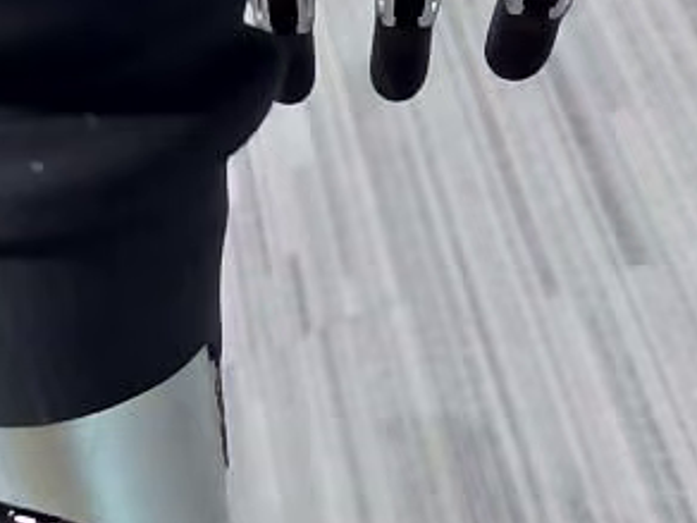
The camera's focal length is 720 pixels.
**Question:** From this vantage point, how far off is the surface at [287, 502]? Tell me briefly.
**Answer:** Depth: 718 mm.

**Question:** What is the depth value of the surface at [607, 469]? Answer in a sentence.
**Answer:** The depth is 590 mm.

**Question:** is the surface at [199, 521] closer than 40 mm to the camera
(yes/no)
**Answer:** No

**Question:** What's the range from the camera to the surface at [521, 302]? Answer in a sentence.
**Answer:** It's 663 mm away.

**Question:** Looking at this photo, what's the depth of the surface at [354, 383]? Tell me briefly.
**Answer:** Estimated at 721 mm.

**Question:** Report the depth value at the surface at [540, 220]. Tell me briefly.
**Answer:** Around 680 mm.

